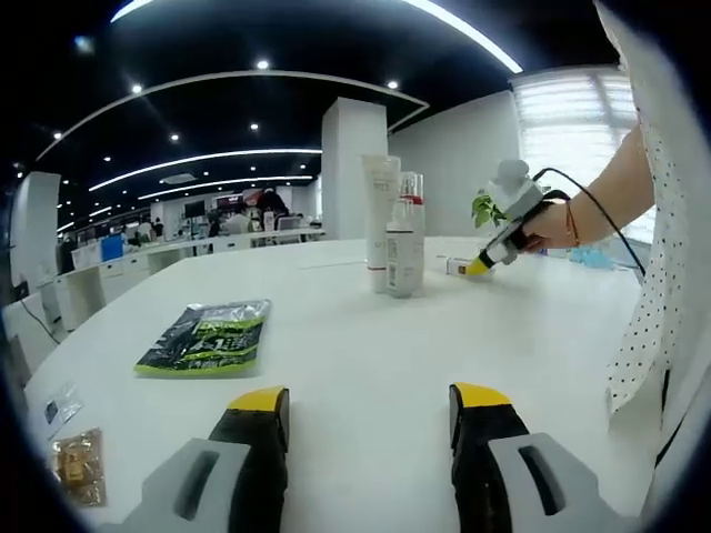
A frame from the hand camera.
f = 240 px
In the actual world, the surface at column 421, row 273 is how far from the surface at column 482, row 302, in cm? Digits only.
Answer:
8.9
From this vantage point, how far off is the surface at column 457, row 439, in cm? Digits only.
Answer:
7.8
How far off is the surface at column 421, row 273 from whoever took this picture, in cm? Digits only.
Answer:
30.4
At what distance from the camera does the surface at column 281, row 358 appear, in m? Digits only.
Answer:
0.160
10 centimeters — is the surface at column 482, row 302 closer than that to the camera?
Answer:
no
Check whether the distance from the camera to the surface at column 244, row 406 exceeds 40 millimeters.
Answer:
yes
